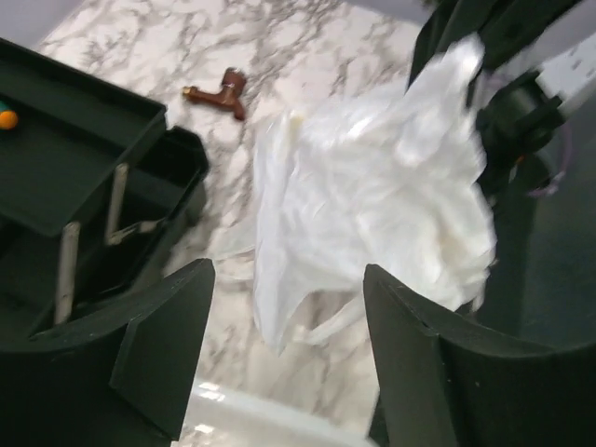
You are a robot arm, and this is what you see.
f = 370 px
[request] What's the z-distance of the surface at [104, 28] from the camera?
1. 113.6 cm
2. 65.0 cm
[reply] 2
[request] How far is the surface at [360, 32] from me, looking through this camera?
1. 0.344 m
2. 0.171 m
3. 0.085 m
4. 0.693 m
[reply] 4
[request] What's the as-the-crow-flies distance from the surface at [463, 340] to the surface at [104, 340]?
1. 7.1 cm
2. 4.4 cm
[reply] 1
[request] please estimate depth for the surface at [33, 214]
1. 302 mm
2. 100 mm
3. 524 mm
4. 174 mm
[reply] 1
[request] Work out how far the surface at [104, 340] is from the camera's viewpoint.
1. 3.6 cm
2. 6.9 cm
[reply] 2
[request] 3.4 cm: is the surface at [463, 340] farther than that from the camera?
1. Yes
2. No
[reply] 1
